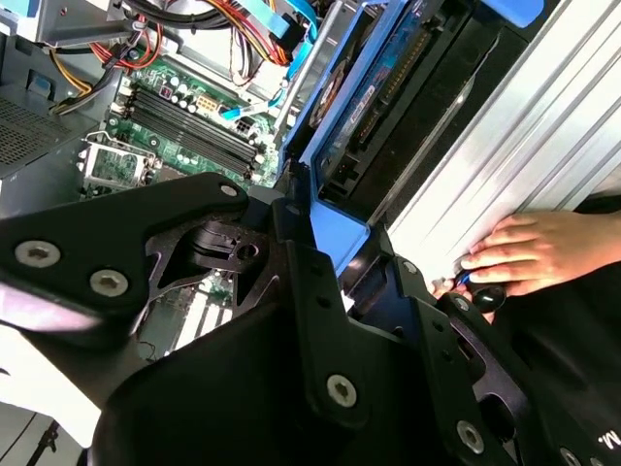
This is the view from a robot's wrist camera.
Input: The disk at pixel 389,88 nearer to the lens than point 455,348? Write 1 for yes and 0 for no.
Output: 0
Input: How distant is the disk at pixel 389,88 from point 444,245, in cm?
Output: approx. 39.4 centimetres
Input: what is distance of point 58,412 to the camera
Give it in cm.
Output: approx. 6.5 centimetres
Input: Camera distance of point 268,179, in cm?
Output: approx. 42.1 centimetres
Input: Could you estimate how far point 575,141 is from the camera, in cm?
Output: approx. 41.7 centimetres
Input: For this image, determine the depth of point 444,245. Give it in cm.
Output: approx. 48.6 centimetres
